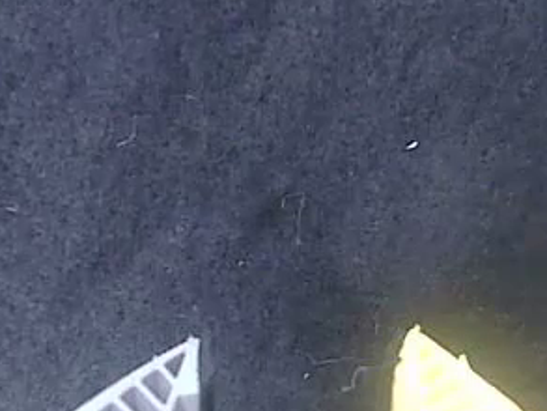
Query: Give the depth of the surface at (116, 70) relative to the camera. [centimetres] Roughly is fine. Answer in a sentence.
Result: The distance between the lens and the surface at (116, 70) is 15 cm.
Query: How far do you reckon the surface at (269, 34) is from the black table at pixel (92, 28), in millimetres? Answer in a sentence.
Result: A straight line from the surface at (269, 34) to the black table at pixel (92, 28) would be 30 mm long.
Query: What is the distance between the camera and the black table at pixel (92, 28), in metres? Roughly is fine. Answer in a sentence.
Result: In camera coordinates, the black table at pixel (92, 28) has a depth of 0.15 m.
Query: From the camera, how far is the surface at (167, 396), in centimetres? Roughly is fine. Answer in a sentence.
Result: Looking through the camera, the surface at (167, 396) is about 12 cm away.
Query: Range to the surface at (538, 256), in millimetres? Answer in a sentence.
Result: The distance from the camera to the surface at (538, 256) is 148 mm.
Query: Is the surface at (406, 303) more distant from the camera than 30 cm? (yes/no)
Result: No.
